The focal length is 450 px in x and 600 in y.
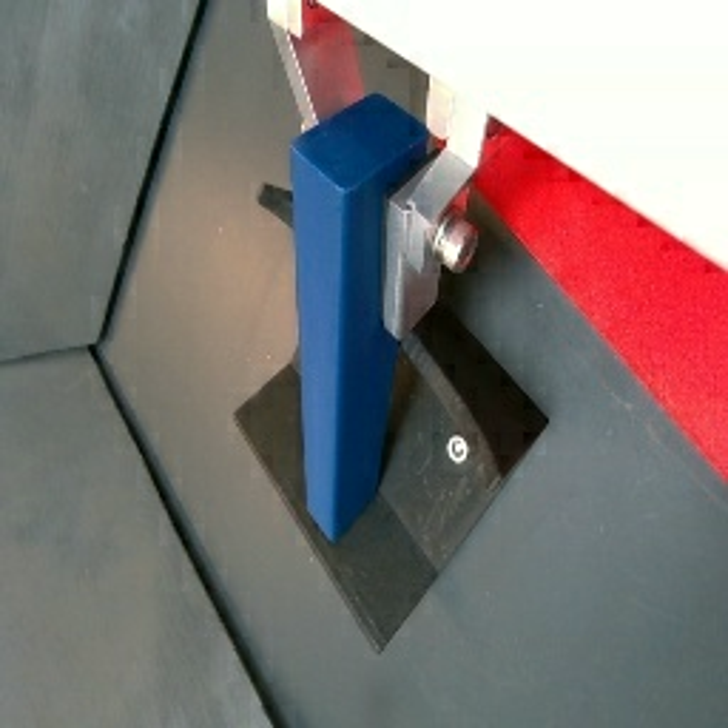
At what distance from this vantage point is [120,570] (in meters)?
0.320

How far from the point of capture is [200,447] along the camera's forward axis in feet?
1.055

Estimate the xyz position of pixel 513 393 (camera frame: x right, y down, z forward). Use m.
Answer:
(0.068, 0.010, 0.190)

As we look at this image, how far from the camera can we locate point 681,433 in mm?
166

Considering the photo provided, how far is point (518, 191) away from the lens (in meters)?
0.145

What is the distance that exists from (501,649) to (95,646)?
0.269 m

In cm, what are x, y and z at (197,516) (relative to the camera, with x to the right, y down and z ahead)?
(-11.7, 8.5, 32.8)

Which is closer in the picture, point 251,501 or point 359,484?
point 359,484

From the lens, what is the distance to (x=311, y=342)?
148 millimetres

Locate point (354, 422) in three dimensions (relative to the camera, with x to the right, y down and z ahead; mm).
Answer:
(-1, 17, 168)

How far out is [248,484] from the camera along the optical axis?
0.297 meters

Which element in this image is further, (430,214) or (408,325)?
(408,325)

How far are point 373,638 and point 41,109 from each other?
337 millimetres

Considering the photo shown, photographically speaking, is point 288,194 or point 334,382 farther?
point 288,194

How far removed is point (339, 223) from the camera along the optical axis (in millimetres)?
112

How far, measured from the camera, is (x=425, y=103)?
21.3 cm

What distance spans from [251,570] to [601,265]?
255 mm

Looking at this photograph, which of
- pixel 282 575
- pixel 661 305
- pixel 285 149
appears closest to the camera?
pixel 661 305

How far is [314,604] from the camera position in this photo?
27.1 centimetres

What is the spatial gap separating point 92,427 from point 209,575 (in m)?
0.139

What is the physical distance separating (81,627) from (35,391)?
162 mm

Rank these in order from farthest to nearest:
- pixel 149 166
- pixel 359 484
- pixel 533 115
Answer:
pixel 149 166 → pixel 359 484 → pixel 533 115

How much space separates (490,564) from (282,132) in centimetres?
21.1
